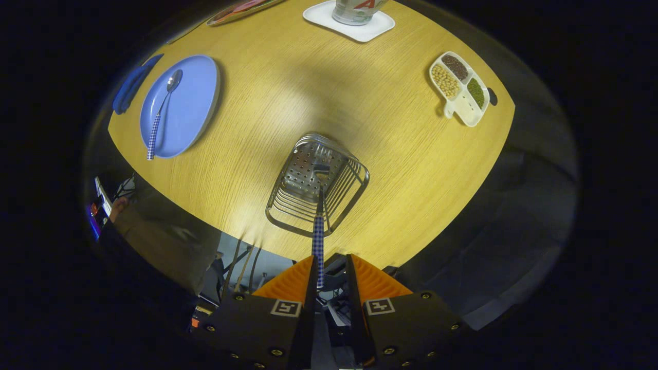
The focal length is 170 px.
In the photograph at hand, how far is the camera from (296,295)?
7.9 centimetres

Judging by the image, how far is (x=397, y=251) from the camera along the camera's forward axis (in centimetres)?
38.1

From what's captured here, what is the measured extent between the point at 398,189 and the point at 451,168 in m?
0.13

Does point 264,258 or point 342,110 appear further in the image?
point 264,258

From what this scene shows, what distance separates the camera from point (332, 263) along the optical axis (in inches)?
13.96

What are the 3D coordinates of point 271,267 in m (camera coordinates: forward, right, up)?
(1.330, -0.571, -0.805)

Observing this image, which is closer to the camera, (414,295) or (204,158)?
(414,295)

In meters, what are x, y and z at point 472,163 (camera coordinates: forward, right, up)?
(0.273, 0.306, 0.071)

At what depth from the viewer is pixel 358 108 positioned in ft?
0.69

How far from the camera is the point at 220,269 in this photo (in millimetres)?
709

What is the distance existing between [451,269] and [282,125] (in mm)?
549

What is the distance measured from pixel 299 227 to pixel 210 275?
77.1 centimetres

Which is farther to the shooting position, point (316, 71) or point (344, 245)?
point (344, 245)

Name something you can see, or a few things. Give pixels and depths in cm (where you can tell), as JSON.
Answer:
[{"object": "spoon", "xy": [153, 135]}, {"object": "round wooden table", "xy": [359, 108], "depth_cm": 21.2}, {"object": "white divided dish", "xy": [466, 108]}, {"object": "white tray", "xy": [370, 29]}, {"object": "clear container", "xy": [354, 12]}, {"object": "wire cutlery holder", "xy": [288, 205]}]

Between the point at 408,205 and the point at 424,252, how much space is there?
218 mm

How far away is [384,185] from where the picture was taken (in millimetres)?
280

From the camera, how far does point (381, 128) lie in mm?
229

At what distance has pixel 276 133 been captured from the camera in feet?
0.72
